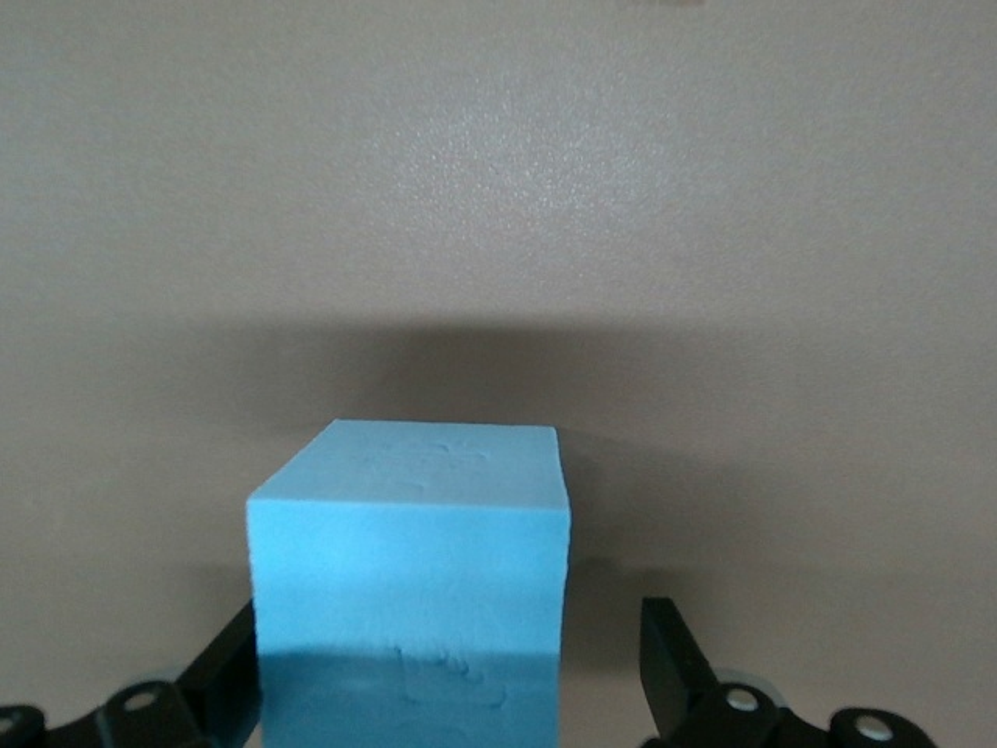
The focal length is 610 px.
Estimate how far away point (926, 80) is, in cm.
14.9
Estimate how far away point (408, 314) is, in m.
0.161
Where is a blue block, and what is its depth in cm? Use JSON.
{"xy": [410, 541], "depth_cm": 11.0}
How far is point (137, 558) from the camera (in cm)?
17.4
